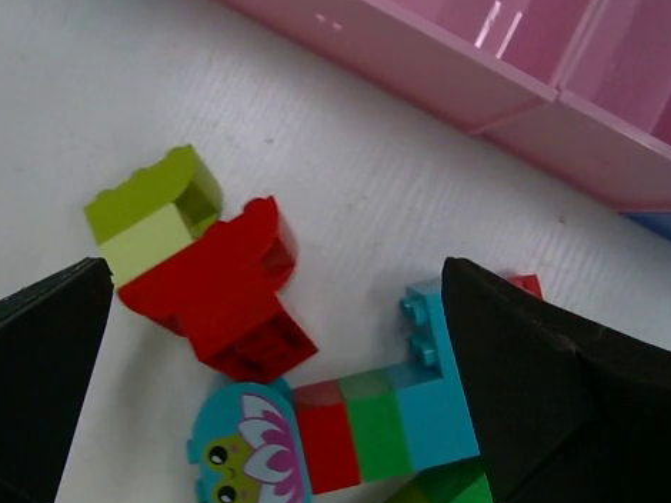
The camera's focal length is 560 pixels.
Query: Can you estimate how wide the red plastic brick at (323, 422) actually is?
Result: 0.7 inches
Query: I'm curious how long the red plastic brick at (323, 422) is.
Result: 1.5 inches
